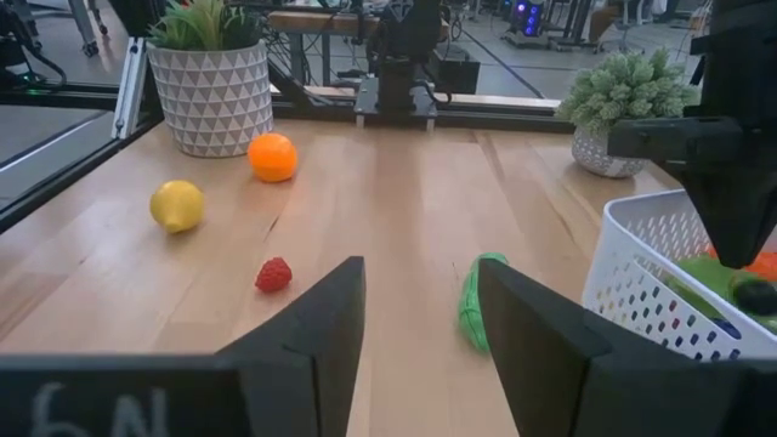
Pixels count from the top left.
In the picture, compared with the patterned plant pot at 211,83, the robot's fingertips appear lower.
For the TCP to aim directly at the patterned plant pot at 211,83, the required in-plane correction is 21 cm to the left and 4 cm up.
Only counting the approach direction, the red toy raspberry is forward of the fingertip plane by 16 cm.
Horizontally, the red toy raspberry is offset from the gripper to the left.
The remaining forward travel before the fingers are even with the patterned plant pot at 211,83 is 37 cm.
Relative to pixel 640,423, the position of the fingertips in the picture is higher.
